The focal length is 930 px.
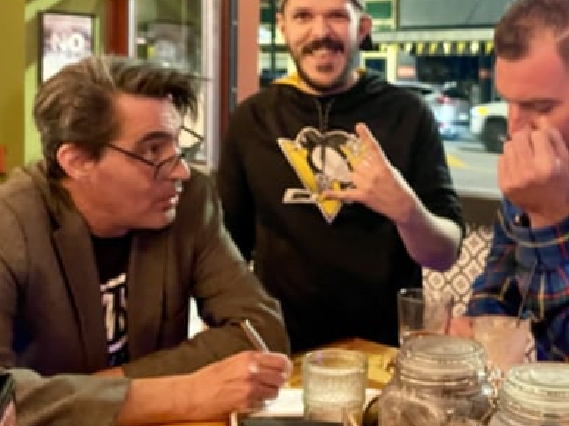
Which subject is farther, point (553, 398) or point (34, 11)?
point (34, 11)

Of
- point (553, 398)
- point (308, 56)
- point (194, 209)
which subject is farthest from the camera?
point (308, 56)

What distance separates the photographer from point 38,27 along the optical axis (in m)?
4.00

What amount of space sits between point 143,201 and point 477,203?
1.52 metres

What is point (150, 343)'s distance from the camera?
1.74 m

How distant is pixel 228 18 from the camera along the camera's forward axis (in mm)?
3424

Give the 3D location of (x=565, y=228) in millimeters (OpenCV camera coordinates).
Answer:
(444, 24, 1429)

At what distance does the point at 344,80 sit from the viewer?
7.42 ft

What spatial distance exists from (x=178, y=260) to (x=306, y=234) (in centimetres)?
51

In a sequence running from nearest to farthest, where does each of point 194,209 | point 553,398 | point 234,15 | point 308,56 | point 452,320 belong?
point 553,398
point 452,320
point 194,209
point 308,56
point 234,15

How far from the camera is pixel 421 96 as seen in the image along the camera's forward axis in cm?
230

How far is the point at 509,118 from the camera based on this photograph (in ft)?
5.27

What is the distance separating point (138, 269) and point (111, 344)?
142 mm

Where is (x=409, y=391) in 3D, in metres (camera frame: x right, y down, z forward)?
(0.13, 0.19, 0.99)

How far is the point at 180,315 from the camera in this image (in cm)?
178

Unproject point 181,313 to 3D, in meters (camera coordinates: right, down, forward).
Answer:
(-0.19, 0.19, 1.78)

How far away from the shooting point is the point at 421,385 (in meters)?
0.97

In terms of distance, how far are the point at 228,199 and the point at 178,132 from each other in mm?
610

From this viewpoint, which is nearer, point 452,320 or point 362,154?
point 452,320

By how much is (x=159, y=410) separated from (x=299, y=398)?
221mm

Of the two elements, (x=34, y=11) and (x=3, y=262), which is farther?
(x=34, y=11)

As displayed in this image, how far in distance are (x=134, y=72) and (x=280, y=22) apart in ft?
2.33

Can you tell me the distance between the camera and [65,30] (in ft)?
13.2
